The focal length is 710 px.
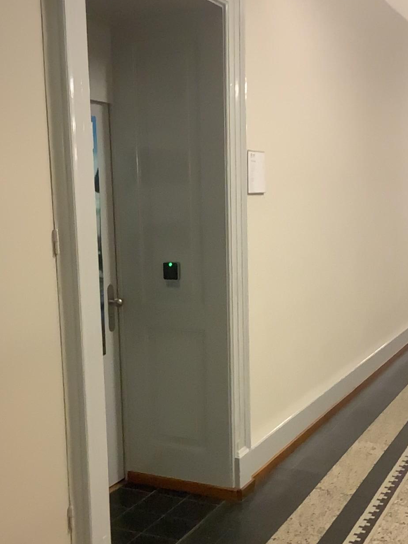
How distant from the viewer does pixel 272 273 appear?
3937mm

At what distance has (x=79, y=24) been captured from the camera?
2315mm

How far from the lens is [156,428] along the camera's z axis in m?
3.70

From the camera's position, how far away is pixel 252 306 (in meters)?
3.75

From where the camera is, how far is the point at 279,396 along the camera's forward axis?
4114 millimetres

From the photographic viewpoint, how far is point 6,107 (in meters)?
2.11

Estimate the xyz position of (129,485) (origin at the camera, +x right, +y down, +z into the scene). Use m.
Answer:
(-0.40, 1.14, 3.73)

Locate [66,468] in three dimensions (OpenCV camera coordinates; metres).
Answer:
(-0.47, 0.68, 2.39)

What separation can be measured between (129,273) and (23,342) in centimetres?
152

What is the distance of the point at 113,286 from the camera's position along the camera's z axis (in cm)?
377

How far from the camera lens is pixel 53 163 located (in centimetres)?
227

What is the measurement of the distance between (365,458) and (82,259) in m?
2.37

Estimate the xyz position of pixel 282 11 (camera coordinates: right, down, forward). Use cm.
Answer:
(43, -142, 393)

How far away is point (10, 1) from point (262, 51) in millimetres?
1884

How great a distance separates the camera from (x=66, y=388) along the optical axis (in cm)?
236

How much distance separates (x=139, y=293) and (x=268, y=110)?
119 cm

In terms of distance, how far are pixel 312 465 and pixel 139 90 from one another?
2216 mm
